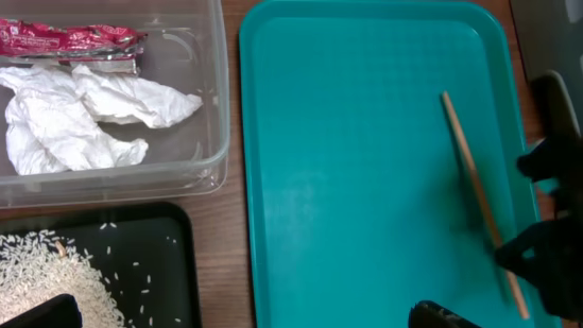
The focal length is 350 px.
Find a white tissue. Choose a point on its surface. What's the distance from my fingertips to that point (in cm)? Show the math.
Where the fingertips would meet: pixel (242, 314), depth: about 9.5 cm
White tissue: pixel (125, 99), depth: about 29.8 cm
Ahead = object depth - fingertip depth = 29.8 - 9.5 = 20.3 cm
Right of the fingertips: about -10.3 cm
Down from the fingertips: about -11.4 cm
Total distance = sqrt(ahead^2 + right^2 + down^2) = sqrt(20.3^2 + (-10.3)^2 + (-11.4)^2) = 25.5 cm
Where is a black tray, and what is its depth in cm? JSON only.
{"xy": [150, 240], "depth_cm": 32.3}
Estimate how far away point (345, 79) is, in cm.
37.4
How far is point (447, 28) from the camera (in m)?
0.399
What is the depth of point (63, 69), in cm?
30.3
